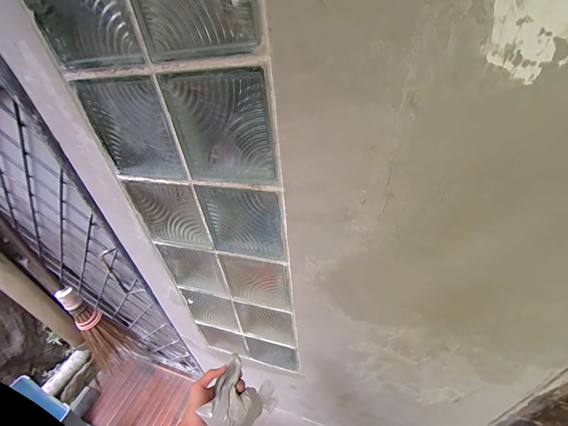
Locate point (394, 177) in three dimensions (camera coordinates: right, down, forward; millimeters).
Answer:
(165, -53, 360)

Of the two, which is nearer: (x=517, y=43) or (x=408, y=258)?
(x=517, y=43)

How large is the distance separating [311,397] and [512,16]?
116.6 cm

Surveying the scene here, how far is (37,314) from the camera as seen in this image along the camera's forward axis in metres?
1.127

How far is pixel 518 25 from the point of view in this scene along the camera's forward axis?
235mm

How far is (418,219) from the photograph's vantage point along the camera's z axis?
0.388 metres

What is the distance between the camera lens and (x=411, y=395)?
2.317ft

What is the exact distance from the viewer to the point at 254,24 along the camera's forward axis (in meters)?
0.298

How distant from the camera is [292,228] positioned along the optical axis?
1.577 feet

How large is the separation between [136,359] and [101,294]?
589 millimetres

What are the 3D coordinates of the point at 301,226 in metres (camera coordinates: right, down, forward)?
(0.034, 0.026, 0.471)

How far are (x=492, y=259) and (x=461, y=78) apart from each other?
0.914 ft

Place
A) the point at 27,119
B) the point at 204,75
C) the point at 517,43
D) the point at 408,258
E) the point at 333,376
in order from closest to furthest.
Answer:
the point at 517,43
the point at 204,75
the point at 408,258
the point at 27,119
the point at 333,376

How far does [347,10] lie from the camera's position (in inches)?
10.38

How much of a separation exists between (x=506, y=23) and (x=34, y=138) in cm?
83.7

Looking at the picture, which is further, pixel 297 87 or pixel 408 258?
pixel 408 258

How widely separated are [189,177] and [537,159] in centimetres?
53.3

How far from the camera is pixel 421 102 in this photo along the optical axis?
296mm

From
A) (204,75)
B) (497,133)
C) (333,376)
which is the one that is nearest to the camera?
(497,133)

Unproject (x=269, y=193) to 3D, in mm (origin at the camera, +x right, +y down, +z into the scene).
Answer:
(-26, -37, 442)

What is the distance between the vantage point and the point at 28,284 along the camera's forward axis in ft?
3.537

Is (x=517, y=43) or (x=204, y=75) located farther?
(x=204, y=75)

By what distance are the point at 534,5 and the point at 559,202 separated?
23.0 centimetres
